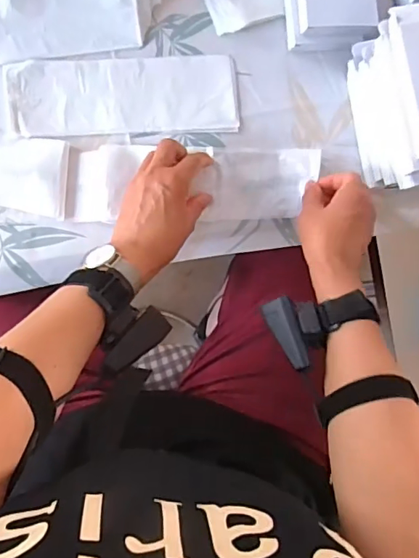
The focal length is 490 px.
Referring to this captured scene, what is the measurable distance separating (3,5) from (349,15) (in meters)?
0.377

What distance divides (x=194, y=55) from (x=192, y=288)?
24.18 inches

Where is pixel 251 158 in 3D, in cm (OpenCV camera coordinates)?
(4.9, -14.2, 56.8)

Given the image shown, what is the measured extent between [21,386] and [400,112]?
43.0 cm

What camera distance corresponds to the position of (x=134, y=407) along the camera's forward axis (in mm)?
443

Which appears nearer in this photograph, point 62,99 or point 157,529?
point 157,529

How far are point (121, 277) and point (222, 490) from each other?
0.191 metres

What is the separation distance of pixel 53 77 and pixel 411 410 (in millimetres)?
483

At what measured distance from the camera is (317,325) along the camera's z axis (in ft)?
1.444

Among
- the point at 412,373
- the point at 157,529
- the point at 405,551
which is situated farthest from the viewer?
the point at 412,373

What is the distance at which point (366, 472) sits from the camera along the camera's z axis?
1.236 ft

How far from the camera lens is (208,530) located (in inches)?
11.07

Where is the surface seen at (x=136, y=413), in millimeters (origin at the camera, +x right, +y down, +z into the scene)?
(-64, 117, 436)

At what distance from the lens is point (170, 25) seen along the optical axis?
0.548m

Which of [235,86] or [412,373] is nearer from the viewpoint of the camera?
[235,86]

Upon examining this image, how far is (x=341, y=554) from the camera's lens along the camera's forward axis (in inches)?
10.69

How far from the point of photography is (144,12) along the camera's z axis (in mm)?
531

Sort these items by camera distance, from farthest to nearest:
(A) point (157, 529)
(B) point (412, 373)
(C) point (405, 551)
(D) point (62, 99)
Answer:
(B) point (412, 373) > (D) point (62, 99) > (C) point (405, 551) > (A) point (157, 529)

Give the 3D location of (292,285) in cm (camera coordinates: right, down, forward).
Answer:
(9.8, 0.8, 58.7)

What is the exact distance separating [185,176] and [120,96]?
5.62 inches

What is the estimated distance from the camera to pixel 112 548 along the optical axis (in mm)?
246

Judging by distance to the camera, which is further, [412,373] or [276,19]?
[412,373]

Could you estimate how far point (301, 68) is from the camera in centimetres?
57.5
